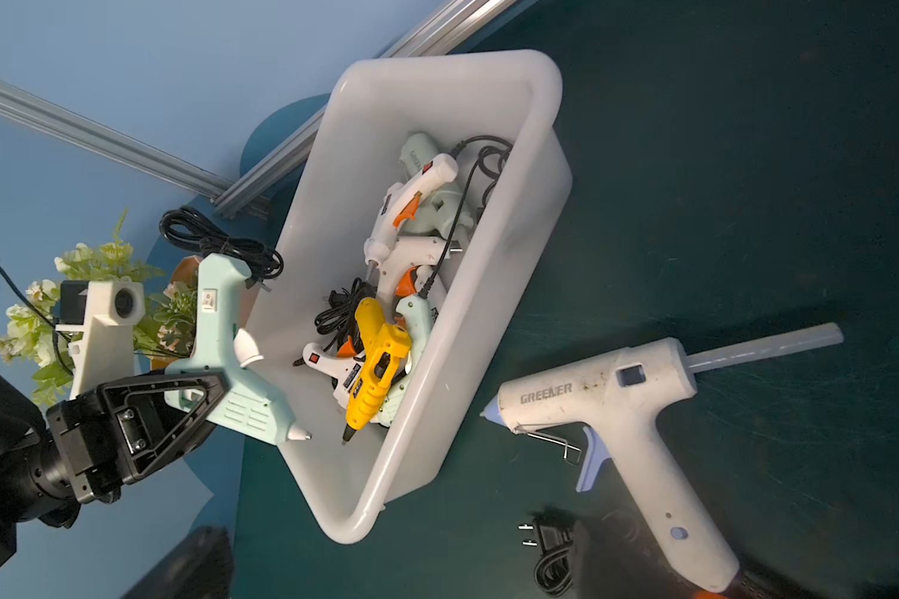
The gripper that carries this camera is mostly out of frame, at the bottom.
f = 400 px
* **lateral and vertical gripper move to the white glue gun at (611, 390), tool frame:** 6 inches to the right / 3 inches down
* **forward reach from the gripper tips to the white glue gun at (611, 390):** 7 inches
